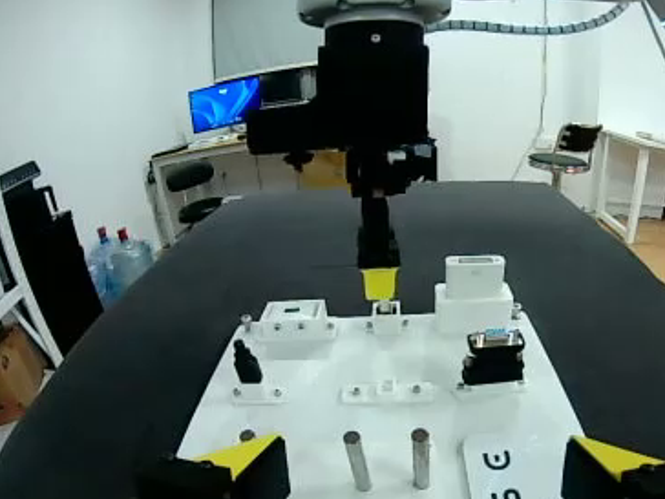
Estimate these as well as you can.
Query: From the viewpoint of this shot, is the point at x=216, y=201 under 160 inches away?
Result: yes
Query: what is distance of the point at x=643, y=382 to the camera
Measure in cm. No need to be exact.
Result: Roughly 20 centimetres.
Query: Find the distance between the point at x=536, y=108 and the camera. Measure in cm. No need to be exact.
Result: The camera is 251 centimetres from the point at x=536, y=108.
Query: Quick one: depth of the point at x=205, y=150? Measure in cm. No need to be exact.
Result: Around 251 centimetres.
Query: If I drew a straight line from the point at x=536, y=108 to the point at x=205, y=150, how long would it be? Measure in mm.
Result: Roughly 2410 millimetres in a straight line.
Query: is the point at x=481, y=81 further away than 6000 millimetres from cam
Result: no
